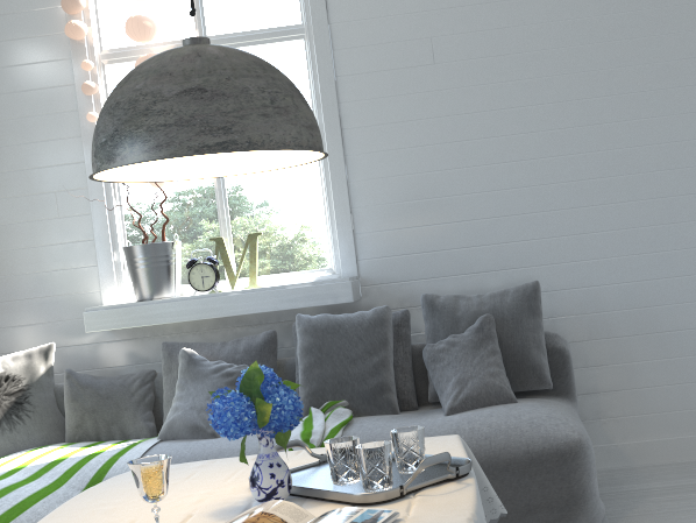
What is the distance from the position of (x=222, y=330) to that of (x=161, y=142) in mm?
3611

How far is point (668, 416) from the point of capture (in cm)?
559

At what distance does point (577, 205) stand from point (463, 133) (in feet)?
2.47

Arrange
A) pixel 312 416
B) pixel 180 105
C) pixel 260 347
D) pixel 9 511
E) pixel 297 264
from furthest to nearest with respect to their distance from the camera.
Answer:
1. pixel 297 264
2. pixel 260 347
3. pixel 312 416
4. pixel 9 511
5. pixel 180 105

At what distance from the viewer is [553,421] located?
4538 mm

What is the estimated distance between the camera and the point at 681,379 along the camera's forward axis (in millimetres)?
5576

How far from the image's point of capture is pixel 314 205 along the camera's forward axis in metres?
5.94

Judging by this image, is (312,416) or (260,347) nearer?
(312,416)

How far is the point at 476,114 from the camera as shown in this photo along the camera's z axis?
225 inches

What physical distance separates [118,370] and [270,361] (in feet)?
3.56

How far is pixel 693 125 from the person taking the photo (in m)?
5.54

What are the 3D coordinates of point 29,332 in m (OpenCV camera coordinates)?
(-1.82, 0.41, 6.13)

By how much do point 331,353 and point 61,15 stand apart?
2.56 metres

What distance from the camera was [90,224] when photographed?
606 centimetres

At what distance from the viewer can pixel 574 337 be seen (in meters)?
5.66

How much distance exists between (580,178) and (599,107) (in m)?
0.41

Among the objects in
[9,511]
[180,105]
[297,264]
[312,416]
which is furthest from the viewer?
[297,264]

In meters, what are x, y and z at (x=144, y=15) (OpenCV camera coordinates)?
(-1.12, -1.36, 5.86)

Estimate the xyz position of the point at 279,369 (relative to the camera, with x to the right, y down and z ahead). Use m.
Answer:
(-0.36, 0.57, 5.50)

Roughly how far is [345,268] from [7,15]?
241 cm

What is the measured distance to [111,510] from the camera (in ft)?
9.35

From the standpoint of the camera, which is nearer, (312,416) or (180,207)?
(312,416)
